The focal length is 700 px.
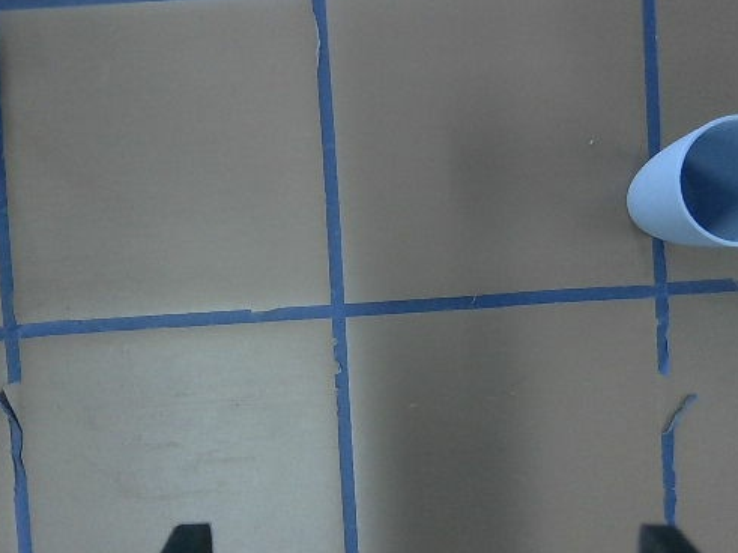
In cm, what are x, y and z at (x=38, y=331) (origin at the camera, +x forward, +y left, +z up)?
(51.1, 24.3, -4.0)

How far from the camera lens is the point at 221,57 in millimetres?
513

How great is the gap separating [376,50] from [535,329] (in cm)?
23.7

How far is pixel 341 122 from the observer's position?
0.515 m

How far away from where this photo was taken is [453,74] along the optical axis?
0.516m

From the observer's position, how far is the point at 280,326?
514 millimetres

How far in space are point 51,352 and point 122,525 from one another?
13.8cm

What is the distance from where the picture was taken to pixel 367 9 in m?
0.515

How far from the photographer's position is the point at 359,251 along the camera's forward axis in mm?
515

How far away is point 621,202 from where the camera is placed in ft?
1.706

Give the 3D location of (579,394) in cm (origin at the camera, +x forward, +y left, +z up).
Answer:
(51.8, -15.7, -8.8)

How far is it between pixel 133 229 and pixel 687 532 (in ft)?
1.546

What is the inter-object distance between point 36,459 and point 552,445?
382mm

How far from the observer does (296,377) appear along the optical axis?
1.687 ft

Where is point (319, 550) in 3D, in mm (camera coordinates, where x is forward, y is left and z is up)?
(515, 37, -204)

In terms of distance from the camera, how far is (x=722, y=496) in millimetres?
520

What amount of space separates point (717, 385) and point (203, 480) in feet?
1.278

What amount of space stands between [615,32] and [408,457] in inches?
13.79
